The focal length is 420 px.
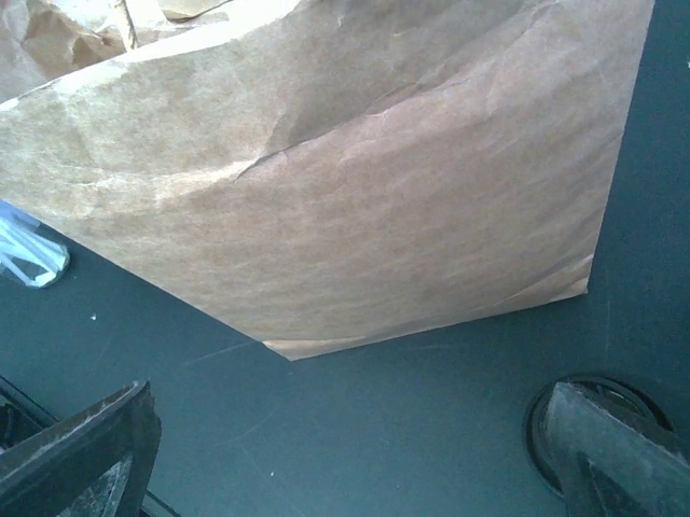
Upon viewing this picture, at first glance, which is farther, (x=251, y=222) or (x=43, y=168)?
(x=251, y=222)

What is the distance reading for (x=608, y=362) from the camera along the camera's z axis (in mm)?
305

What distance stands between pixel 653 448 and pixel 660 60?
1.633 feet

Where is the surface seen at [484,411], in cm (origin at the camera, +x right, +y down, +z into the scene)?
(10.9, 11.5, 31.7)

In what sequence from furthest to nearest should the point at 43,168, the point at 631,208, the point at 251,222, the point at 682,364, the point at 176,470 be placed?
the point at 176,470, the point at 631,208, the point at 682,364, the point at 251,222, the point at 43,168

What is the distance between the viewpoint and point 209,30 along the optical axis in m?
0.110

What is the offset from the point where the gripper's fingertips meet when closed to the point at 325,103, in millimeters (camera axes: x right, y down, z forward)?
(-8, -82, 37)

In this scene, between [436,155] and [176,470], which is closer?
[436,155]

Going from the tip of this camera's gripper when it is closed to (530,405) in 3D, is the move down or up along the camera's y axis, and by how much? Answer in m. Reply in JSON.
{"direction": "down", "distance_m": 0.072}

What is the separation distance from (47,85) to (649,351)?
373 millimetres

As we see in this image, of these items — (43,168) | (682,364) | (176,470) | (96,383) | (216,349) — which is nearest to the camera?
(43,168)

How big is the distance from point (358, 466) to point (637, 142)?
0.376m

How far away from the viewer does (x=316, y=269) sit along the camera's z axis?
220 millimetres

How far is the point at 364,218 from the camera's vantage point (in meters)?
0.186

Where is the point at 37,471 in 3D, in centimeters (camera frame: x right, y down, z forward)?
(-4.4, 3.1, 6.1)

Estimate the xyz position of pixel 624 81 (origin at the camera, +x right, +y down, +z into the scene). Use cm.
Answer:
(11.5, -7.2, 16.8)

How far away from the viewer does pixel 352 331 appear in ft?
1.028

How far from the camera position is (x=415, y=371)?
34.9 centimetres

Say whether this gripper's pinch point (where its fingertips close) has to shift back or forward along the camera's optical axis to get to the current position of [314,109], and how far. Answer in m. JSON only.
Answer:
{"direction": "forward", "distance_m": 0.038}

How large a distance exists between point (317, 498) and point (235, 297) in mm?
189

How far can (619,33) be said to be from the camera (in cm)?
14.9

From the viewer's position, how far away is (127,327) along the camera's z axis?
1.594 ft

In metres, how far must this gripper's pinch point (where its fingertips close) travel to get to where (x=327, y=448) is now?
0.277

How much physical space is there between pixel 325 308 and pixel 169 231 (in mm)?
117

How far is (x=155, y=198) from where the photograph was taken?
0.161 metres

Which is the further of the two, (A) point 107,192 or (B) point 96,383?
(B) point 96,383

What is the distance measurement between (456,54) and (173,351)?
1.351 ft
